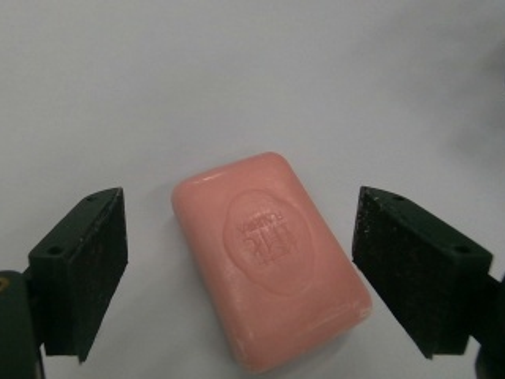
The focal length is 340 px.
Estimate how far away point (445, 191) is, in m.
0.172
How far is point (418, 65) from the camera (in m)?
0.215
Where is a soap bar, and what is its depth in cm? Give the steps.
Pixel: (288, 291)
Edge pixels: (232, 163), (311, 347)
Apparent size = sqrt((311 - 232)**2 + (347 - 163)**2) = 200 px
True size ~ 7.4 cm
Depth = focal length * true size / apparent size = 340 * 7.4 / 200 = 12.6 cm
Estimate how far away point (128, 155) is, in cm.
17.6
